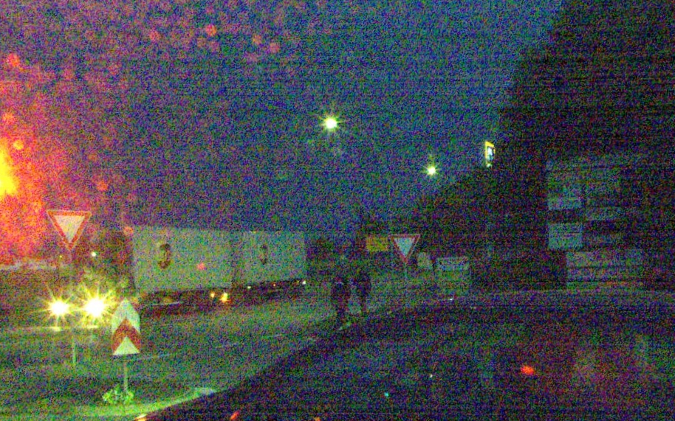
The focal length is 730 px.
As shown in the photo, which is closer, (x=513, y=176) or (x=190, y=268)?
(x=513, y=176)

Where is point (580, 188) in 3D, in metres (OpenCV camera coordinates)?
(8.43, -0.70, 25.20)

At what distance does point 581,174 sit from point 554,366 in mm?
24177

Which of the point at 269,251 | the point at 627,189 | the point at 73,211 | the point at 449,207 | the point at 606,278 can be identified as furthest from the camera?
the point at 449,207

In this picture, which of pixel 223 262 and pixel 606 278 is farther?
pixel 223 262

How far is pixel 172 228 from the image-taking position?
3360 centimetres

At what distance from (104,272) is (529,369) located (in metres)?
29.2

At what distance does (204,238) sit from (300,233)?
10.7 m

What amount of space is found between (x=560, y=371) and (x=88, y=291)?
29.2 metres

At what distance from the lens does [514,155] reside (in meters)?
26.9

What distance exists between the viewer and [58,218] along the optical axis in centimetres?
1362

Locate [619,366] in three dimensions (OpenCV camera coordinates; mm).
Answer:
(918, 488, 2306)

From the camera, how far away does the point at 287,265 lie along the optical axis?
1718 inches

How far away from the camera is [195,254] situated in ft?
115

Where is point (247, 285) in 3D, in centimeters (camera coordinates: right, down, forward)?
(-508, 412, 4074)

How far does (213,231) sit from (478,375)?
34608mm

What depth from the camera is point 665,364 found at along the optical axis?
217 cm

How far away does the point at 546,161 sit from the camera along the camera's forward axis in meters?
25.2

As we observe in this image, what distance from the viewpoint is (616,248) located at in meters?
24.4

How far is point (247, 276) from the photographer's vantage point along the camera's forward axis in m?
39.4

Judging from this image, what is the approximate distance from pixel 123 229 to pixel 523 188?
17.0 m

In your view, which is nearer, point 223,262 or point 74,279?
point 74,279

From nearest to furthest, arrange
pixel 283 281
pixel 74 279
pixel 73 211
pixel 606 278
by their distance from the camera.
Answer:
pixel 73 211 < pixel 606 278 < pixel 74 279 < pixel 283 281
